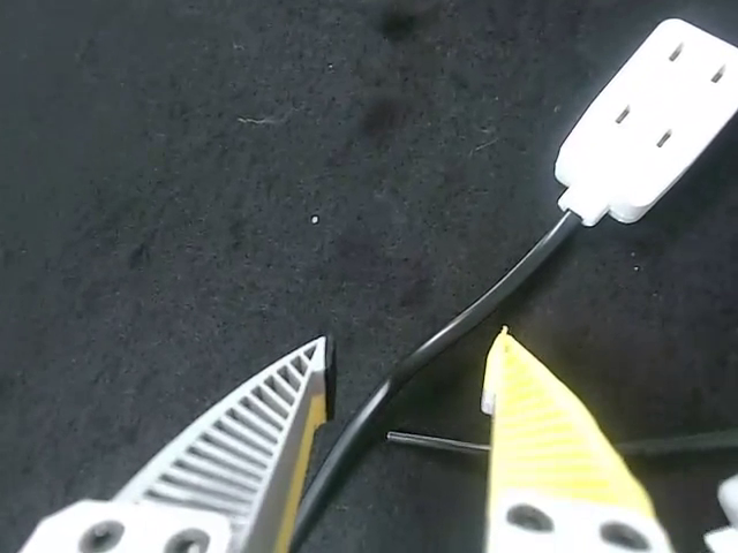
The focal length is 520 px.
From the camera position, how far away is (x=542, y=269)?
6.09 inches

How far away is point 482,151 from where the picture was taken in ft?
0.552

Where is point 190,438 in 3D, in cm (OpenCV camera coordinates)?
(-3.0, 3.0, 9.4)

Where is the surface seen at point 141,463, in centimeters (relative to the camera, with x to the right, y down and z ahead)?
(-6.9, 6.2, 16.9)

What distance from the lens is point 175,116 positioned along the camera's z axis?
20.1 cm

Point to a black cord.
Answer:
(369, 418)

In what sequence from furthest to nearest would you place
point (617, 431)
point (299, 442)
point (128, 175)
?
point (128, 175), point (617, 431), point (299, 442)

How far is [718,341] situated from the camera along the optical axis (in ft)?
0.457

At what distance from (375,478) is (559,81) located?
13.5 centimetres

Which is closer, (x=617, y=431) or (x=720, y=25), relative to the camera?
(x=617, y=431)

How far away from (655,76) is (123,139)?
0.594 feet

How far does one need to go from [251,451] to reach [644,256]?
120 millimetres

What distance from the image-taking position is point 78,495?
17.0 cm

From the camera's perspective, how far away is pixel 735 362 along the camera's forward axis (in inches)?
5.40

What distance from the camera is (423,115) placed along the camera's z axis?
17.6cm

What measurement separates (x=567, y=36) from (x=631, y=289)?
85 millimetres

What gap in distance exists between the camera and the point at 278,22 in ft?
0.657

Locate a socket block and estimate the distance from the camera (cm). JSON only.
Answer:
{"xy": [645, 122], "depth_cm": 13.9}

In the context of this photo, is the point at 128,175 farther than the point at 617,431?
Yes
